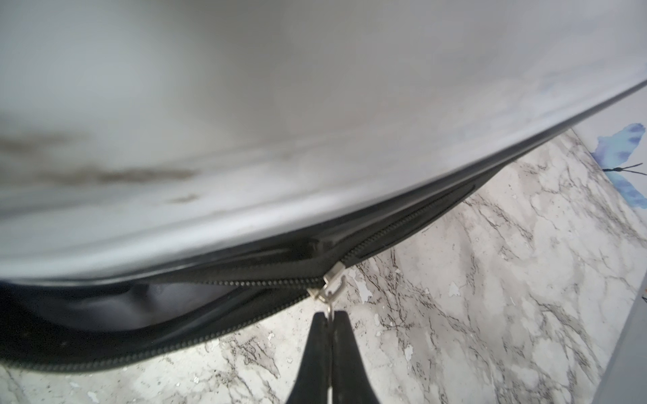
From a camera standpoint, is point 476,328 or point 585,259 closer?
point 476,328

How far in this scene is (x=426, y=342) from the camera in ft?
0.762

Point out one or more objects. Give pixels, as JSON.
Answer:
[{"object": "zippers", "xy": [245, 281]}]

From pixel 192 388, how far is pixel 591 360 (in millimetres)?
452

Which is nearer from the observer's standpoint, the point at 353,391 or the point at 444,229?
the point at 353,391

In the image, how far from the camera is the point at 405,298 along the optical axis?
23.5cm

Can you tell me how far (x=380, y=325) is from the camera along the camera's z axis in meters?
0.224

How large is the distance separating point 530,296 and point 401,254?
0.179 m

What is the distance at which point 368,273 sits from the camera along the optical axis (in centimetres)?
23.0

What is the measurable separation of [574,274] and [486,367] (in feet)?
0.588

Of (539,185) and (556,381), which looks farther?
(539,185)

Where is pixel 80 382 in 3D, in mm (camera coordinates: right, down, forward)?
(-178, 123, 164)

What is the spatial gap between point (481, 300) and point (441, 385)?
0.096 metres

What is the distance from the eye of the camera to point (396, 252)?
0.790 feet

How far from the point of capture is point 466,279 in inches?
10.08

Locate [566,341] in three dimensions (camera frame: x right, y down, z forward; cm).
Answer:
(29.6, 16.1, 27.6)

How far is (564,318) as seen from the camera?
11.07 inches

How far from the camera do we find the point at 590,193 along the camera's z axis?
0.332 metres
